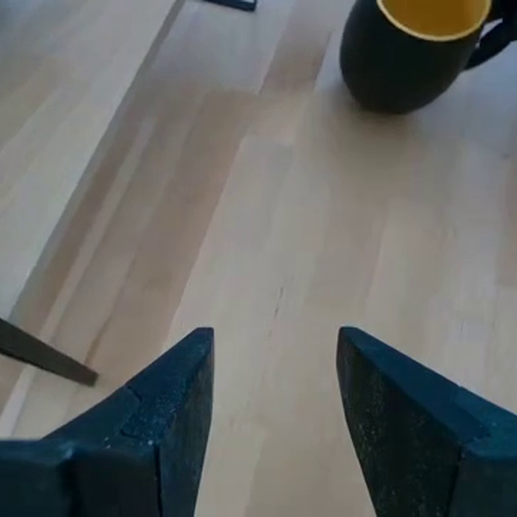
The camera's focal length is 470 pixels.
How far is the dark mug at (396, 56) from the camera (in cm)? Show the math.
Physical size ≈ 9.8 cm
Edge pixels: (341, 56), (468, 56)
Size in pixels = 468 - 341 = 127 px
Distance from the camera = focal length * physical size / size in pixels = 470 * 9.8 / 127 = 36.3 cm
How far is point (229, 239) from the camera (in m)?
0.383
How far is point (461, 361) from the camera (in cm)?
34.6
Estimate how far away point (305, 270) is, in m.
0.373
